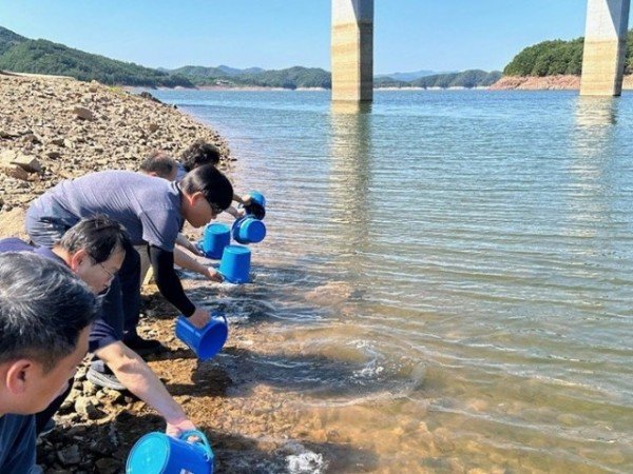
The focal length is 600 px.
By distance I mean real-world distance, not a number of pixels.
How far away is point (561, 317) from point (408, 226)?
3128 mm

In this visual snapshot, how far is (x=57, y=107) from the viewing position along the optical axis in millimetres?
16969

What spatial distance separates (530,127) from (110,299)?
69.8ft

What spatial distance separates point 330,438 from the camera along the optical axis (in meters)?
3.18

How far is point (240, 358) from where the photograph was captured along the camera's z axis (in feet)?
13.4

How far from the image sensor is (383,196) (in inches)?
385

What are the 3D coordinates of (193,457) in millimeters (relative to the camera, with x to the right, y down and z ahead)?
(-460, 828, 2252)

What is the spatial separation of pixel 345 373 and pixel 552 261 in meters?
3.08

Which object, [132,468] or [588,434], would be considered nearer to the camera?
[132,468]

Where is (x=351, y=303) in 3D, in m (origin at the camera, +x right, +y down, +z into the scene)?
(0.30, 0.56, 5.05)

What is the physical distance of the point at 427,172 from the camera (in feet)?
40.0

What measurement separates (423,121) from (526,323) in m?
24.2

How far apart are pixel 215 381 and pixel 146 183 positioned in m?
1.30

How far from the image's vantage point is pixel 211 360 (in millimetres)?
4027

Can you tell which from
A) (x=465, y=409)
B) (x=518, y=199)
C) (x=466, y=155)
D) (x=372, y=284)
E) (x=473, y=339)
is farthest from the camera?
(x=466, y=155)

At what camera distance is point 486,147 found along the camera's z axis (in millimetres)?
16016

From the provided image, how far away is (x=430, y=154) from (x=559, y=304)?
34.0 feet

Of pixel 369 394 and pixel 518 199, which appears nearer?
pixel 369 394

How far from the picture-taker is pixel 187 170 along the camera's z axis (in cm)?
526

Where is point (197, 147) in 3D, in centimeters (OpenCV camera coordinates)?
(-107, -80, 541)

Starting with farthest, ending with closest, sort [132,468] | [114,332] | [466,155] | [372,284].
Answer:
[466,155] > [372,284] > [114,332] > [132,468]

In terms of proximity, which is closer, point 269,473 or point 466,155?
point 269,473

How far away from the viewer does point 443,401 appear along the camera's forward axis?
350 cm
